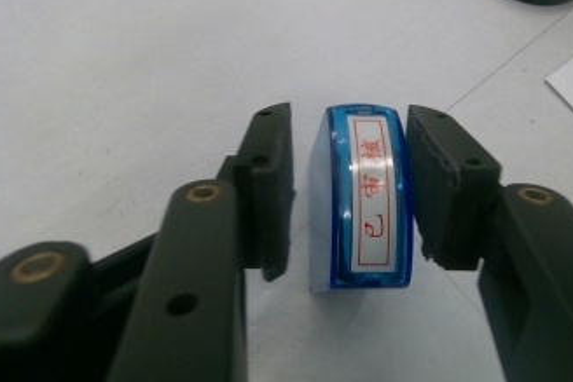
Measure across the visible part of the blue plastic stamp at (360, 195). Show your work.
True span ≈ 4.7 cm
Endpoints: (360, 105), (360, 286)
Span in the image = 286 - 105 = 181 px
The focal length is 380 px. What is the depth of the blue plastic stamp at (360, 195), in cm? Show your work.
Depth = focal length × true span / span in the image = 380 × 4.7 / 181 = 9.9 cm
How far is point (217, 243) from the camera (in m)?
0.064
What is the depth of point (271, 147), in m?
0.088
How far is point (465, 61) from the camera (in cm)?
17.1
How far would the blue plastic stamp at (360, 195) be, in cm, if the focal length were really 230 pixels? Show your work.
Depth = focal length × true span / span in the image = 230 × 4.7 / 181 = 6.0 cm
